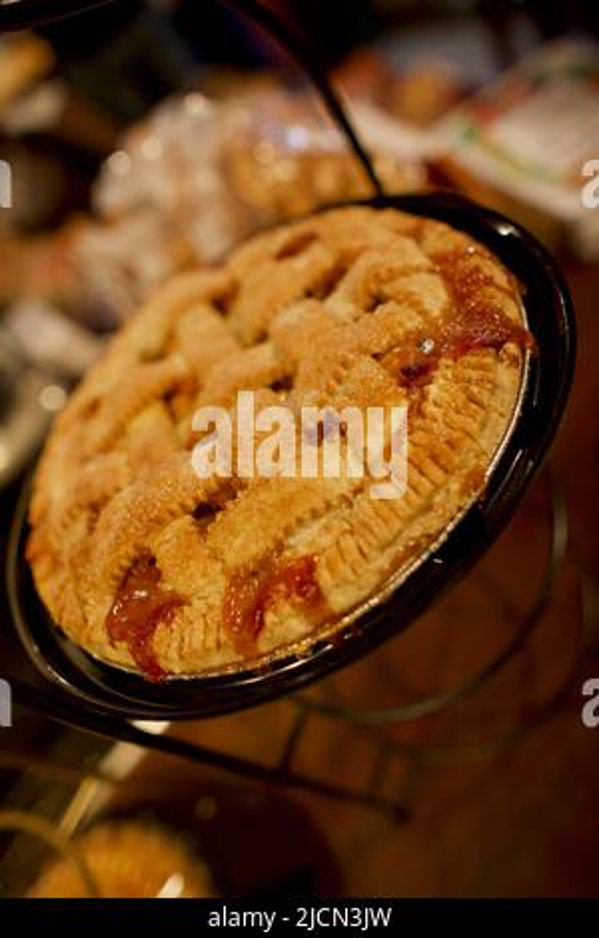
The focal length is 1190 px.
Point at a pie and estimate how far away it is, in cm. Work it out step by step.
Location: (256, 529)
Endpoints: (64, 629), (488, 250)
Size in the image = √((488 − 64)² + (629 − 250)²) = 569 px
Actual size ≈ 23.5 cm
Distance = focal length × actual size ÷ size in the image = 1190 × 23.5 ÷ 569 = 49.1 cm
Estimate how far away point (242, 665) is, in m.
0.473
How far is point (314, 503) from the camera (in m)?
0.467
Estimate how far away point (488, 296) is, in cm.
49.8
